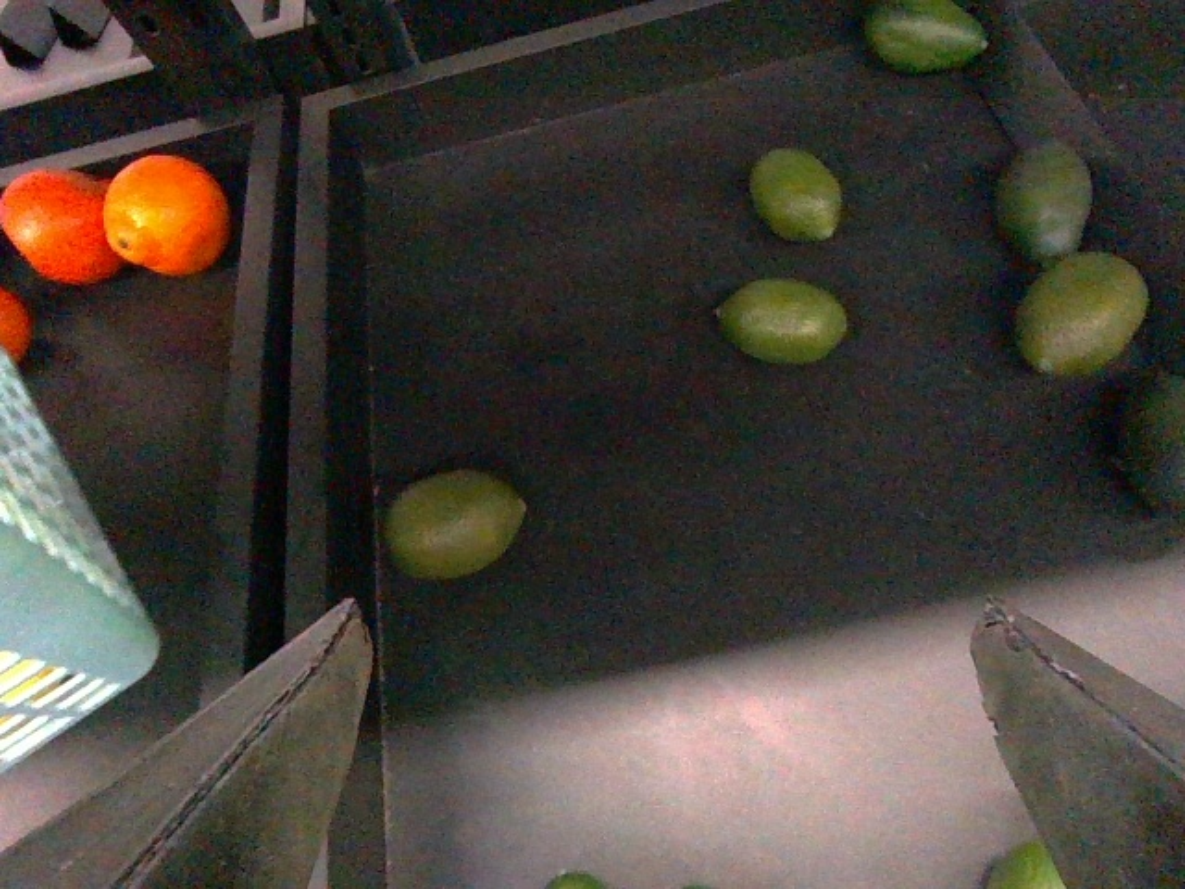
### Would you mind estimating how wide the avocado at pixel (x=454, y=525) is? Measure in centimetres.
8.5cm

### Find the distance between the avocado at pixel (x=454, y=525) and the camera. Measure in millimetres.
426mm

